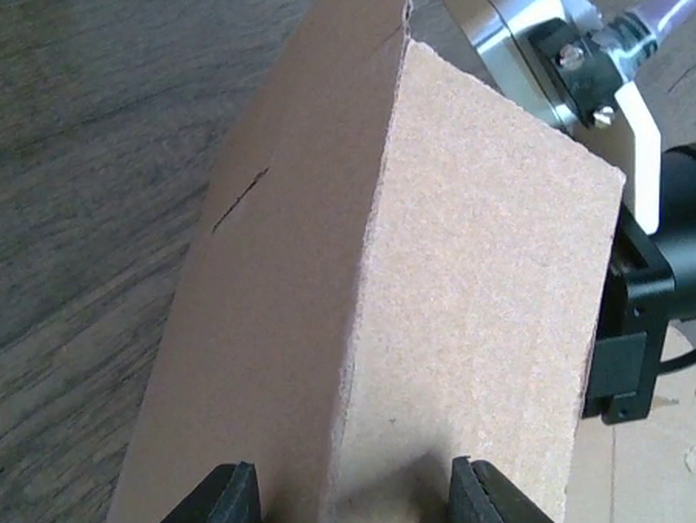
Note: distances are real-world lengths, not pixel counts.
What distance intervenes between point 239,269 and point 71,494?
0.128 metres

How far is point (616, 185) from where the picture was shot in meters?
0.124

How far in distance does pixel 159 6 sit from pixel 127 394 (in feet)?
0.596

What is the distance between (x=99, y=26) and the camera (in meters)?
0.275

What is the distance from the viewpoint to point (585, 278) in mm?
116

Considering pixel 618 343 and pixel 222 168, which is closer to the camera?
pixel 618 343

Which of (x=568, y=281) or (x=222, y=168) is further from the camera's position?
(x=222, y=168)

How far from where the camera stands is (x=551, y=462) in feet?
0.341

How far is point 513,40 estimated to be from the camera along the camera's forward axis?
14.5 cm

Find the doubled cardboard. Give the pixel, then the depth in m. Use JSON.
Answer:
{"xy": [469, 289], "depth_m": 0.100}

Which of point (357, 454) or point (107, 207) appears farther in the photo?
point (107, 207)

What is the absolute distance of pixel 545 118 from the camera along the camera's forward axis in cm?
15.6

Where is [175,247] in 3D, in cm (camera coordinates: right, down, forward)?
(-7.5, -0.6, 26.1)

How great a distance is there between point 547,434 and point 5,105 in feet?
0.812

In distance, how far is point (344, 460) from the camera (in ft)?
0.272

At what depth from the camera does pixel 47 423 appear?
0.224 meters

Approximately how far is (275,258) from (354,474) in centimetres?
5.9

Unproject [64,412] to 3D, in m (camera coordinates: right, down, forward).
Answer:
(-0.108, 0.057, 0.227)
